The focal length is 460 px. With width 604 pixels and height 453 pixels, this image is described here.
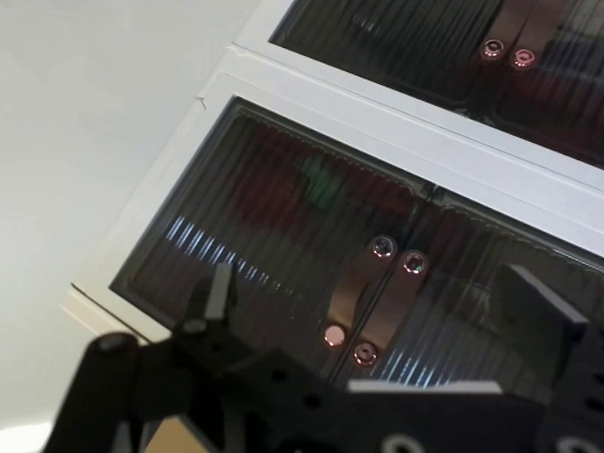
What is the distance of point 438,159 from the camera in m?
0.37

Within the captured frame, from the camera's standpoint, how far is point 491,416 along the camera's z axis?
92 mm

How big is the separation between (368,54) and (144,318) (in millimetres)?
294

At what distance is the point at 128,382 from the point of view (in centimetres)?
9.3

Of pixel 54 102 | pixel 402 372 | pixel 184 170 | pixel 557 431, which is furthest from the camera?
pixel 54 102

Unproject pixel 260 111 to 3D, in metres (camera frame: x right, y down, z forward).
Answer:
(-0.038, -0.105, 0.418)

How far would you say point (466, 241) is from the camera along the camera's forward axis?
0.35 meters

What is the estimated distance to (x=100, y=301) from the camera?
1.263 feet

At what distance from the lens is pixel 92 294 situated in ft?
1.27

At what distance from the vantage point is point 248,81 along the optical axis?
424 mm

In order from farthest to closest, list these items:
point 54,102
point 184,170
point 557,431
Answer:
1. point 54,102
2. point 184,170
3. point 557,431

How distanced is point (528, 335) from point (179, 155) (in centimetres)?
34.2

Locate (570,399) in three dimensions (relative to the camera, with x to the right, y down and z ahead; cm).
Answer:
(5.0, 3.2, 8.9)

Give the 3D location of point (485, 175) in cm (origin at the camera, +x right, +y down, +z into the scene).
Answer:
(13.7, -3.8, 35.5)

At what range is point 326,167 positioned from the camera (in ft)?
1.28

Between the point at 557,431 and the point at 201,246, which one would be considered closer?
the point at 557,431

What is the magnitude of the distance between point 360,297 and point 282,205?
10.3 cm

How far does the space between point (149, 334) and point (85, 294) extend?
2.99 inches

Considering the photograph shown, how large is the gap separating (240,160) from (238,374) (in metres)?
0.33

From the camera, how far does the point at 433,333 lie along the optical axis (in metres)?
0.34

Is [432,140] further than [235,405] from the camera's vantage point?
Yes

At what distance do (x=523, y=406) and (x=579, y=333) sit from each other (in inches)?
1.61

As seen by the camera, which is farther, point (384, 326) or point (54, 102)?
point (54, 102)
